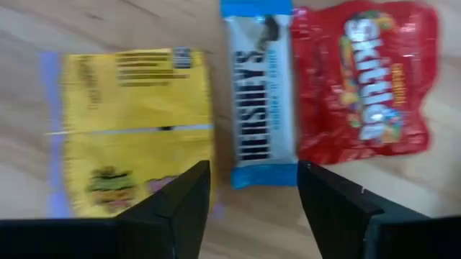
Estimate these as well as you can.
Input: Which direction, as seen by the camera, would carry the red packet located at (364, 78) toward the blue-and-white bar located at (259, 108) rather than away from it: left or right?
Output: Left
Input: Reading this image like a line of Arabic text, which would you reach first, the blue-and-white bar located at (259, 108) or the red packet located at (364, 78)?
Output: The red packet
Input: If you slide a card upward over the picture from the bottom, which of the red packet located at (364, 78) or the yellow packet located at (129, 122) disappears sooner?
Output: The yellow packet
Input: If a spotlight crossed the photo starting at the right edge, would it light the yellow packet located at (129, 122) before or after lighting the centre?
Output: After
Input: Seen from the wrist camera, if the arm fetches the yellow packet located at (129, 122) and brings it back to the gripper's starting point, is the trip out a move to the left?
Output: Yes
Input: If paint floods the photo upward from the bottom, does the yellow packet located at (129, 122) stay clear of it longer than the red packet located at (364, 78)?
Output: No
